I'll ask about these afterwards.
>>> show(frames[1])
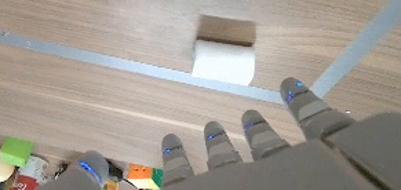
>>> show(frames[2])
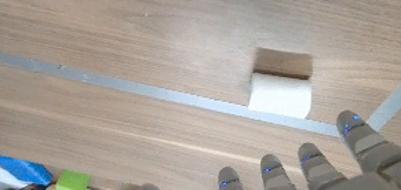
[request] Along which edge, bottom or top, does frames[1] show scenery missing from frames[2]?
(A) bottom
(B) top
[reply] A
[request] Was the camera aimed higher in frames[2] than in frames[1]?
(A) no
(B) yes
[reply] B
